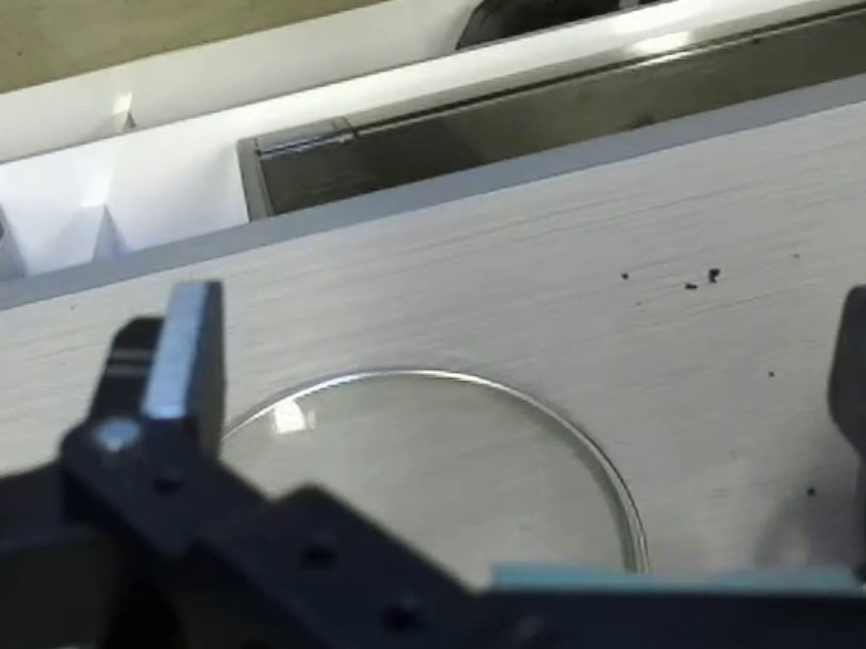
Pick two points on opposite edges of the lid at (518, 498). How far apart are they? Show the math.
Real size ≈ 19.5 cm
Endpoints: (287, 395), (646, 555)
Apparent size = sqrt((646 - 287)^2 + (555 - 395)^2) = 393 px
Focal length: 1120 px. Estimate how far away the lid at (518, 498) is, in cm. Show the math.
Distance from the camera = focal length * real size / apparent size = 1120 * 19.5 / 393 = 55.6 cm
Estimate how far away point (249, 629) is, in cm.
9.0
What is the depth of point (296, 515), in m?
0.095
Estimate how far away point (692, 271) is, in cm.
51.5
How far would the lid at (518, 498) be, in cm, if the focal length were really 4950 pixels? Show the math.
Distance from the camera = focal length * real size / apparent size = 4950 * 19.5 / 393 = 245.6 cm
